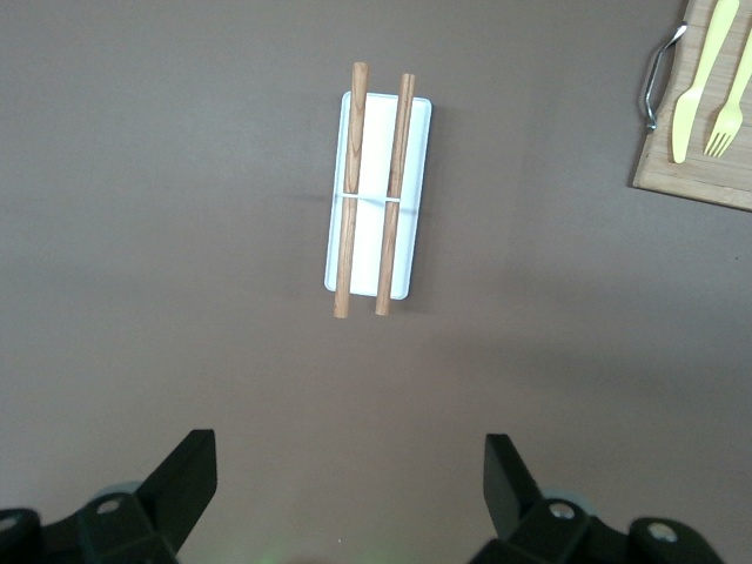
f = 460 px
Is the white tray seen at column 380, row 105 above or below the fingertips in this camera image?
above
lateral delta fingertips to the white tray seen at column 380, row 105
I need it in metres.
0.01 to the right
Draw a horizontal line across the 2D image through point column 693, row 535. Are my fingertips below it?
no
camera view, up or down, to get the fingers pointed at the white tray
up
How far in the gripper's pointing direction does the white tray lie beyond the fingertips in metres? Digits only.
0.37
